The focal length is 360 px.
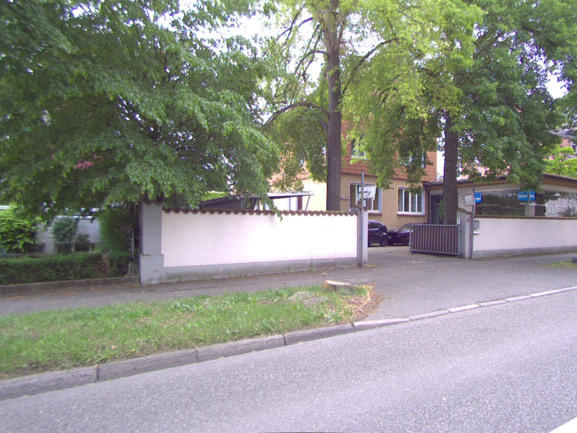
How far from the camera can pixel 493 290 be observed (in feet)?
26.3

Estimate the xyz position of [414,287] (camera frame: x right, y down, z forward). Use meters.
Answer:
(2.97, 1.60, 8.25)

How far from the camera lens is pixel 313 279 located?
9.16 meters

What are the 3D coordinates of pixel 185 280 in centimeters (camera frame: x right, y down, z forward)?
(-258, 154, 903)

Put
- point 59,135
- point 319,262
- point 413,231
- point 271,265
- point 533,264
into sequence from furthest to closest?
1. point 413,231
2. point 533,264
3. point 319,262
4. point 271,265
5. point 59,135

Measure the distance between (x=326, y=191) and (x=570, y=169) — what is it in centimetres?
2519

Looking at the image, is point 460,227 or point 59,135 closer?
point 59,135

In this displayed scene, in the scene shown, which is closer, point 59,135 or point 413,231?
point 59,135

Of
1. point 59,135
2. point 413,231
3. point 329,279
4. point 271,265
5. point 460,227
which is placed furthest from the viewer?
point 413,231

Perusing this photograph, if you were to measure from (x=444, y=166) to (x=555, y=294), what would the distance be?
9.10 m

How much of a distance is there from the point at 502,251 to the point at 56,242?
21.2 metres

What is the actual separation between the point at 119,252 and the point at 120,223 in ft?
3.23

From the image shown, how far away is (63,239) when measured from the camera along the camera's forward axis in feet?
57.5

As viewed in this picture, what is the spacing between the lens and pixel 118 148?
7365mm

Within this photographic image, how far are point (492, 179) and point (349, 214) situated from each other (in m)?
15.5

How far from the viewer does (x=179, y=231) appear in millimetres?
9022

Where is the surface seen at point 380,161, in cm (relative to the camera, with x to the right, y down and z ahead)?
(456, -261, 1740)

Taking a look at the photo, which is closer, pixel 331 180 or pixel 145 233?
pixel 145 233

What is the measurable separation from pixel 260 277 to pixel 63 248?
42.0 ft

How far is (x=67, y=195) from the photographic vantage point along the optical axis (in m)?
8.24

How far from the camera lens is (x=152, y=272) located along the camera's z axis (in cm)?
868

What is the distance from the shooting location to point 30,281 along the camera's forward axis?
7.87m

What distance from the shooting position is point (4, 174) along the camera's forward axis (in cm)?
799
